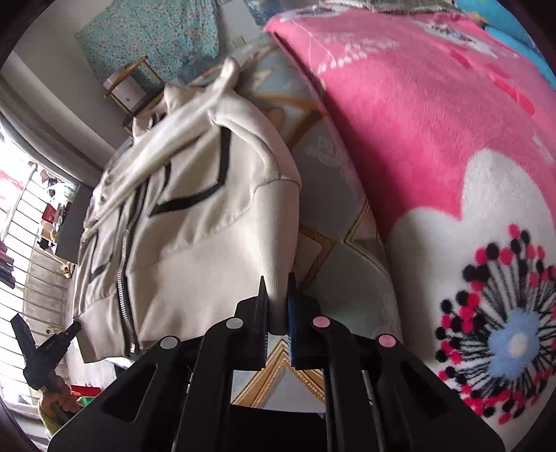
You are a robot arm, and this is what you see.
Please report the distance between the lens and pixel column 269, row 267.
About 4.5 inches

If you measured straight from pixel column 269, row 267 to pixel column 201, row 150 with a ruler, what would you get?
About 7.7 inches

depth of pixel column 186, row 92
About 16.1 inches

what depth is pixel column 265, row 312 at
About 3.6 inches

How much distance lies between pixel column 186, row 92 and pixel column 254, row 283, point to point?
About 19.6 inches

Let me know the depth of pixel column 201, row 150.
About 9.5 inches

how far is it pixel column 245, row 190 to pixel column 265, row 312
About 4.5 inches

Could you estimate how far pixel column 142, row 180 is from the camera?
About 12.2 inches

